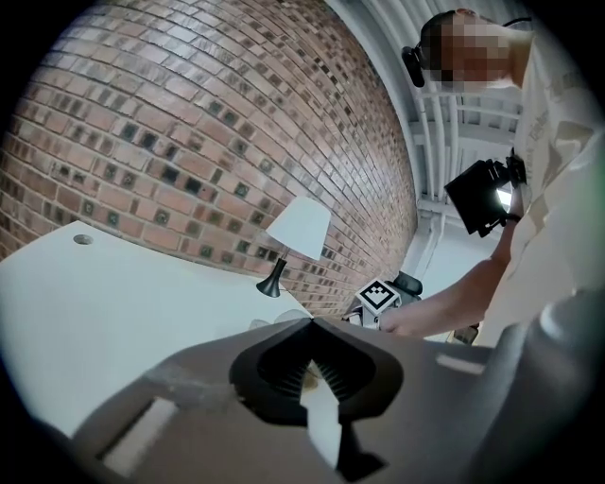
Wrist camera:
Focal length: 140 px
For this image, determine the depth of the point at (234,210). Answer in inches.
17.6 inches
Where along the depth axis is the point at (223,329), counting from the camera? Answer in inches.
9.5 inches
which one closer to camera, the point at (319,302) or the point at (422,267)?
The point at (319,302)
How far does the camera sit from the point at (414,239)? Answer in inches.
93.5 inches
